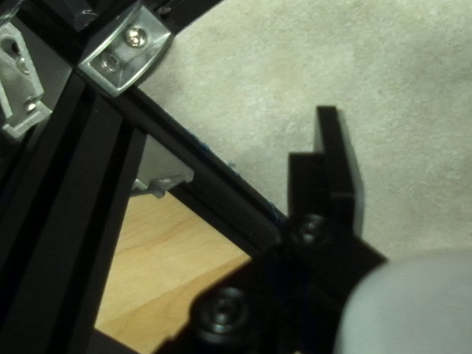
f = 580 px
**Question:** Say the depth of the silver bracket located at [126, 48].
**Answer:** Approximately 226 mm.

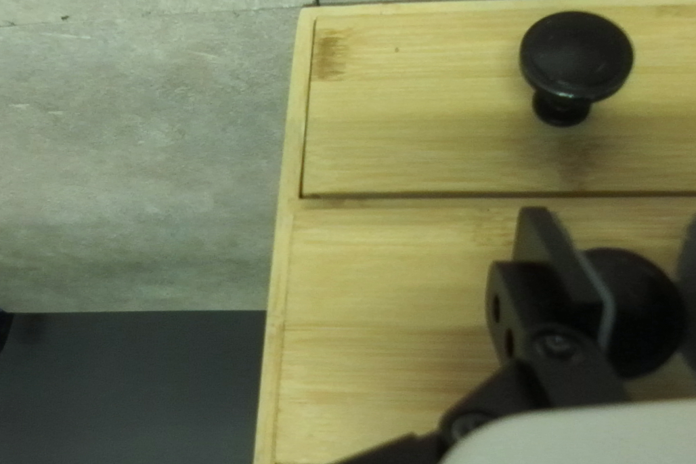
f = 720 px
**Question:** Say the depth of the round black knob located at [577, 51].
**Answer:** Approximately 196 mm.

